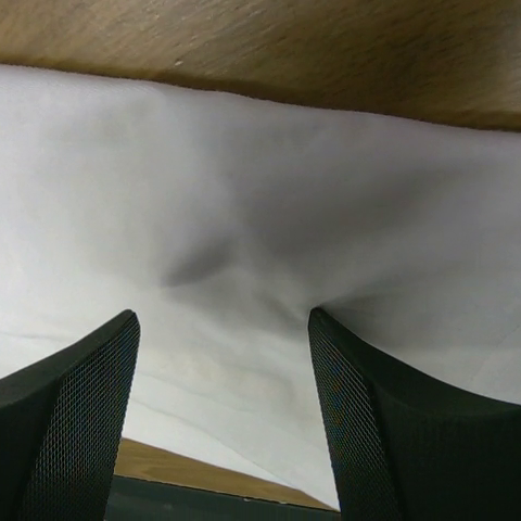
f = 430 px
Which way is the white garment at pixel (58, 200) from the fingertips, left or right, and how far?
Approximately 2.3 in left.
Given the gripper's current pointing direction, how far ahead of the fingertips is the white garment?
Roughly 1.3 in.
